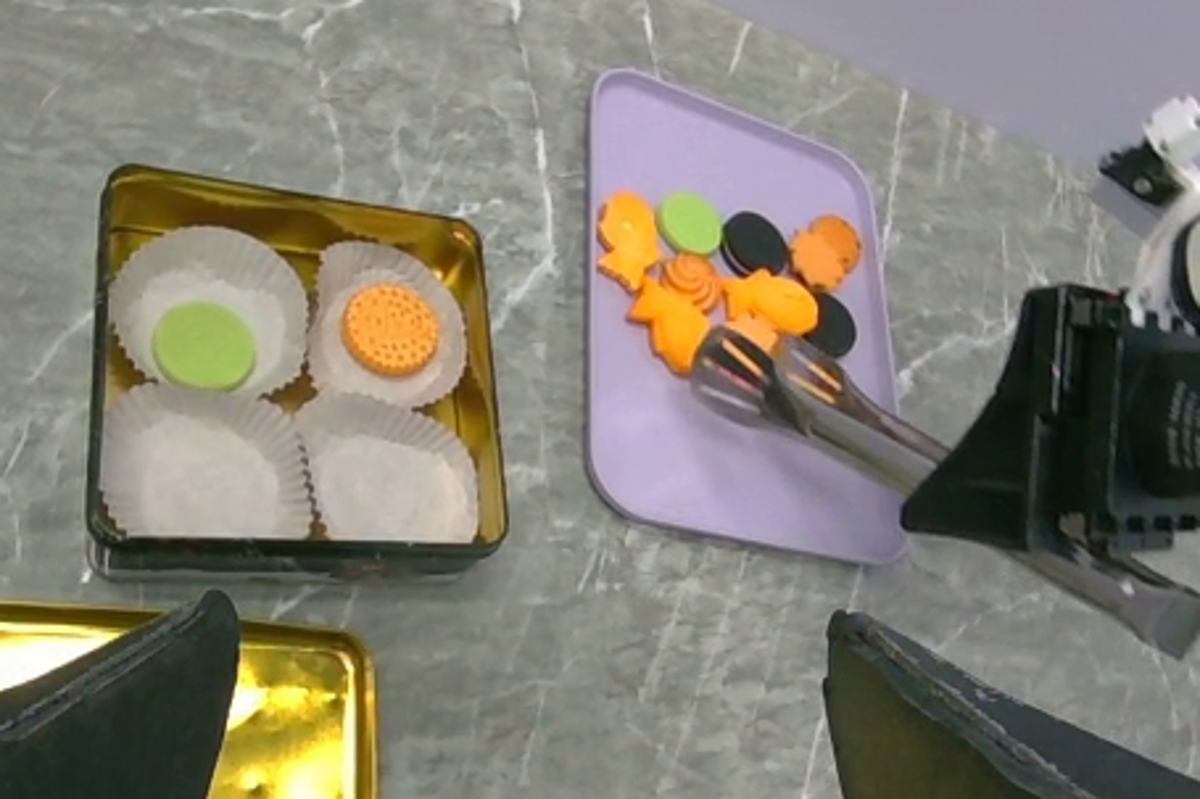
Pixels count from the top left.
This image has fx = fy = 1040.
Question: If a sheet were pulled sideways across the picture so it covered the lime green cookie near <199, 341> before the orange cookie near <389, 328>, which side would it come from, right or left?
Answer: left

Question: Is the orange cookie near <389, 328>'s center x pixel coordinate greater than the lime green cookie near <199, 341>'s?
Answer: yes

